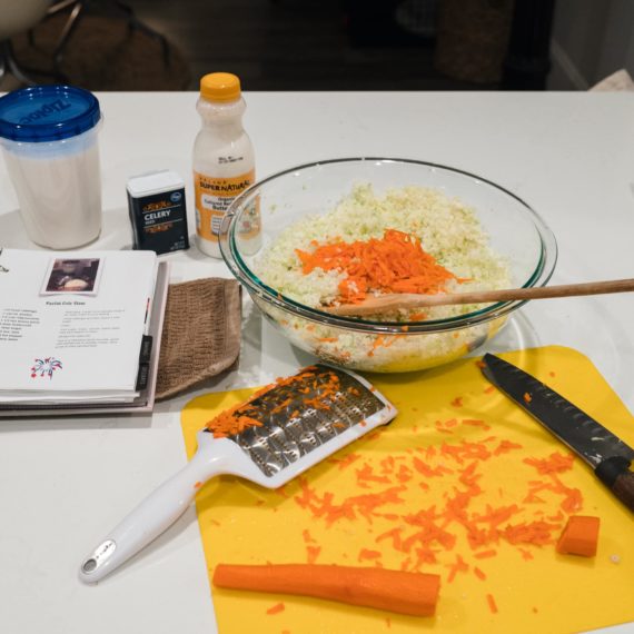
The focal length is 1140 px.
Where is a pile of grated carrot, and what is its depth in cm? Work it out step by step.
Location: (379, 265)
Opposite edges: (299, 258), (462, 280)
Apparent span = √((462 − 299)² + (280 − 258)²) = 164 px
Physical span ≈ 12.9 cm
Depth = focal length × physical span ÷ apparent span = 1140 × 12.9 ÷ 164 = 89.7 cm
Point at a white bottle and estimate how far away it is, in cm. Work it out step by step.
Location: (223, 164)
Opposite edges: (220, 72), (220, 255)
Apparent span = 255 − 72 = 183 px
Physical span ≈ 15.5 cm
Depth = focal length × physical span ÷ apparent span = 1140 × 15.5 ÷ 183 = 96.6 cm
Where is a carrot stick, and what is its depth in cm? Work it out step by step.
Location: (338, 584)
Opposite edges: (214, 573), (436, 595)
Apparent span = √((436 − 214)² + (595 − 573)²) = 223 px
Physical span ≈ 14.9 cm
Depth = focal length × physical span ÷ apparent span = 1140 × 14.9 ÷ 223 = 76.2 cm
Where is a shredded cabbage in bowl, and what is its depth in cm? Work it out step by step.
Location: (369, 223)
Opposite edges: (254, 296), (507, 263)
Apparent span = √((507 − 254)² + (296 − 263)²) = 255 px
Physical span ≈ 21.1 cm
Depth = focal length × physical span ÷ apparent span = 1140 × 21.1 ÷ 255 = 94.3 cm
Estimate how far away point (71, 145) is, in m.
0.979
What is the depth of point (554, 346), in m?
0.954
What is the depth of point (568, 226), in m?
1.104
